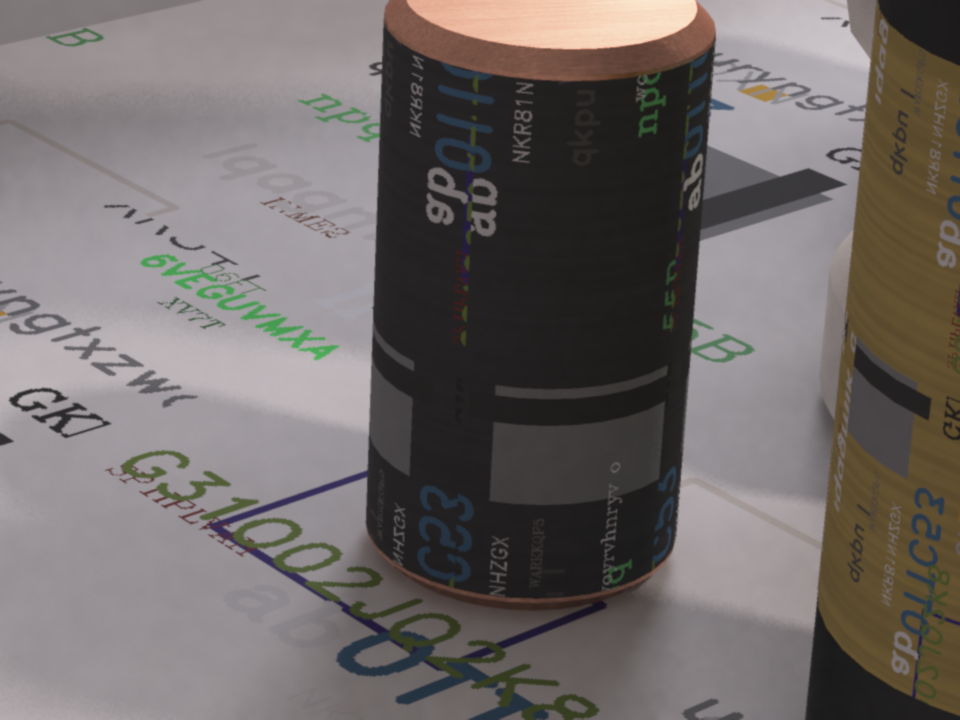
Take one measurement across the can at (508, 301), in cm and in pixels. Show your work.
Physical span ≈ 6.5 cm
Edge pixels: (374, 296), (693, 308)
Span in pixels = √((693 − 374)² + (308 − 296)²) = 319 px
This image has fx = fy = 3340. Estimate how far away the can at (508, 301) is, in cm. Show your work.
Distance = focal length × physical span / span in pixels = 3340 × 6.5 / 319 = 68.1 cm
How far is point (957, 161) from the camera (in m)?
0.544
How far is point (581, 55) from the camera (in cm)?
63.7
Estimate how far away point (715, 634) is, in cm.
68.2
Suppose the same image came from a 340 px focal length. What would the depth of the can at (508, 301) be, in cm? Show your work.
Distance = focal length × physical span / span in pixels = 340 × 6.5 / 319 = 6.9 cm
